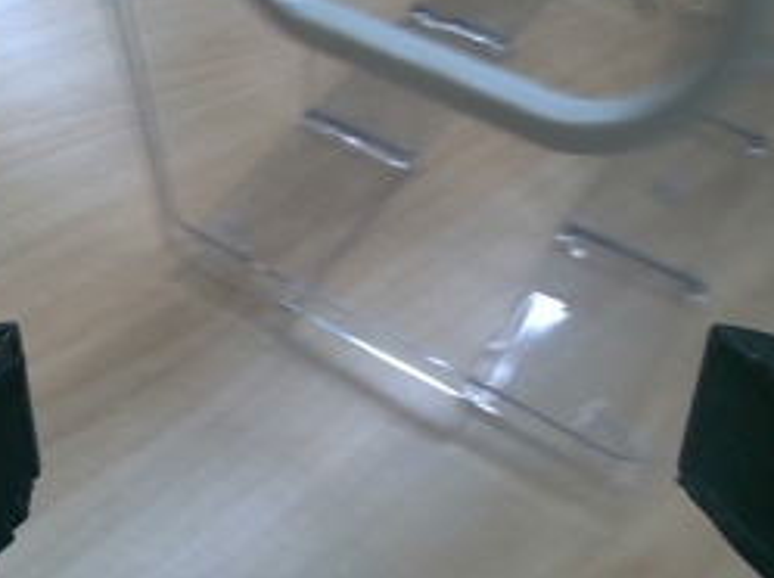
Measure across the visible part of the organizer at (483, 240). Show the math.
Physical span ≈ 18.3 cm
Opposite edges: (166, 225), (722, 225)
Span in the image = 722 - 166 = 556 px
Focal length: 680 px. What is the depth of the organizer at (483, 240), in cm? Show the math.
Depth = focal length · physical span / span in the image = 680 · 18.3 / 556 = 22.4 cm
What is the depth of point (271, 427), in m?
0.179
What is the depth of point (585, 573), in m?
0.162
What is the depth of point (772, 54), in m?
0.273
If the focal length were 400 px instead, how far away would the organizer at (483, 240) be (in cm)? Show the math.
Depth = focal length · physical span / span in the image = 400 · 18.3 / 556 = 13.2 cm
